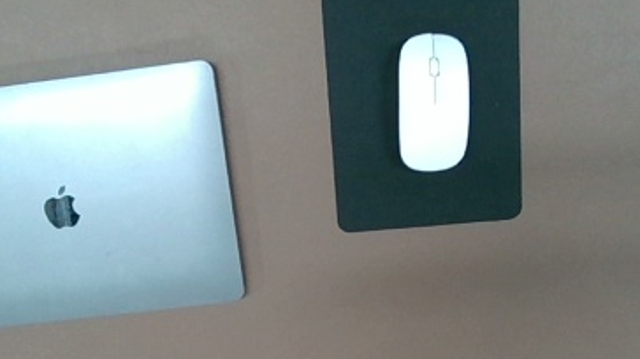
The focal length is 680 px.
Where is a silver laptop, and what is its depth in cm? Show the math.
Pixel: (71, 197)
Edge pixels: (40, 83), (71, 317)
Span in the image = sqrt((71 - 40)**2 + (317 - 83)**2) = 236 px
Real span ~ 20.9 cm
Distance from the camera = focal length * real span / span in the image = 680 * 20.9 / 236 = 60.2 cm
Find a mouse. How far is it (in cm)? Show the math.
Pixel: (431, 60)
Edge pixels: (433, 34), (433, 171)
Span in the image = 171 - 34 = 137 px
Real span ~ 11.2 cm
Distance from the camera = focal length * real span / span in the image = 680 * 11.2 / 137 = 55.6 cm
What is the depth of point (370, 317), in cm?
63.2
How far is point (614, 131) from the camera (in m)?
0.59
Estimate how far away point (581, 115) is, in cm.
58.9
